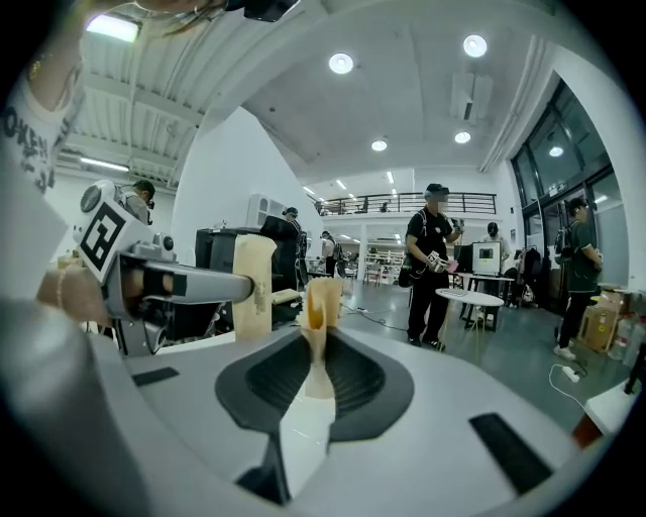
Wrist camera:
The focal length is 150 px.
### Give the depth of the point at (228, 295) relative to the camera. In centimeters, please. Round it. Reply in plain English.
The point at (228, 295) sits 13 centimeters from the camera.

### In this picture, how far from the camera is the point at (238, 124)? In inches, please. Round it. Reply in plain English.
The point at (238, 124) sits 82 inches from the camera.

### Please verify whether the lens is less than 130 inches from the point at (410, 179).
No.

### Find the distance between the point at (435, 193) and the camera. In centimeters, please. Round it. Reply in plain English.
Along the camera's viewing axis, the point at (435, 193) is 127 centimeters out.

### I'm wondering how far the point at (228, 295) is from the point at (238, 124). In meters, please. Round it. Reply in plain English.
The Euclidean distance from the point at (238, 124) to the point at (228, 295) measures 3.47 meters.

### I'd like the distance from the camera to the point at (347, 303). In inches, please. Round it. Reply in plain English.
The distance from the camera to the point at (347, 303) is 109 inches.

